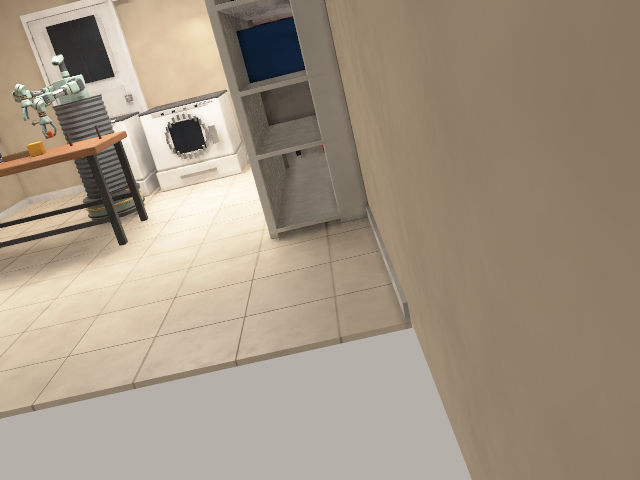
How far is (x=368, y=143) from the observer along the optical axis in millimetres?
2461

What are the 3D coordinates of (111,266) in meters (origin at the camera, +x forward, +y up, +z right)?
(4.070, -0.188, -1.482)

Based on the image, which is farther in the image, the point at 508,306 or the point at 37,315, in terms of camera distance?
the point at 37,315

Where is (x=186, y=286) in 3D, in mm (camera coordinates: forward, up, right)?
(3346, -272, -780)

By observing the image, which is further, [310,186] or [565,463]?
[310,186]

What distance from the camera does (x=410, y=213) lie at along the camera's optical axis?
1.511 metres

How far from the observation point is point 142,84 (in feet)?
23.326

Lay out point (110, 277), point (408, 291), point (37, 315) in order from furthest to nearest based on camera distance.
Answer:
point (110, 277) > point (37, 315) > point (408, 291)

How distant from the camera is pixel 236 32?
13.213 feet

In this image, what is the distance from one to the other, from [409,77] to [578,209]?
67.0cm

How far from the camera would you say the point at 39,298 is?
377.3cm

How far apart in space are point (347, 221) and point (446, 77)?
3.012m

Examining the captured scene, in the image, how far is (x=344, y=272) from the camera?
2998 mm

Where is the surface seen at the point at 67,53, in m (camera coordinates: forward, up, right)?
(6.849, 2.231, -3.021)

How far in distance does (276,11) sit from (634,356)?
4.853 meters

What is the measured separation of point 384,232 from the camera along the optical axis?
2763mm

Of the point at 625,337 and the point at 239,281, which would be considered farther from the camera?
the point at 239,281

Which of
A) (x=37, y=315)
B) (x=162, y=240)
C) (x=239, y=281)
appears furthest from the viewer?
(x=162, y=240)

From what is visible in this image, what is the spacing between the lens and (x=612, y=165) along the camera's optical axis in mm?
362

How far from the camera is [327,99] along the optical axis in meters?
3.501

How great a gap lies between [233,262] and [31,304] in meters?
1.363

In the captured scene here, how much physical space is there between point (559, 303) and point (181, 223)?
445.0 cm

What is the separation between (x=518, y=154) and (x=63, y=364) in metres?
2.712
